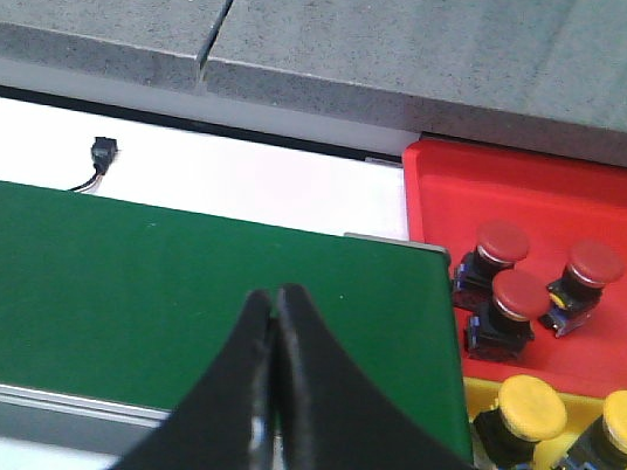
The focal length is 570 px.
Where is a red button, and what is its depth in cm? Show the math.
Pixel: (503, 241)
Edges: (477, 241), (528, 241)
Size in the image = 528 − 477 = 51 px
Physical size ≈ 3.5 cm
Depth = focal length × physical size ÷ size in the image = 570 × 3.5 ÷ 51 = 39.1 cm
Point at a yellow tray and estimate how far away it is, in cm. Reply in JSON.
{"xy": [584, 408], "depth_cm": 37.5}
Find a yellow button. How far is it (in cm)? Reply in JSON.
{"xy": [532, 408], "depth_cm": 32.0}
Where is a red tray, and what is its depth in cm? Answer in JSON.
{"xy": [462, 186], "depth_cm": 55.7}
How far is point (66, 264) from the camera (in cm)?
36.8
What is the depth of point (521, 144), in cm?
52.2
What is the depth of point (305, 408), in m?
0.07
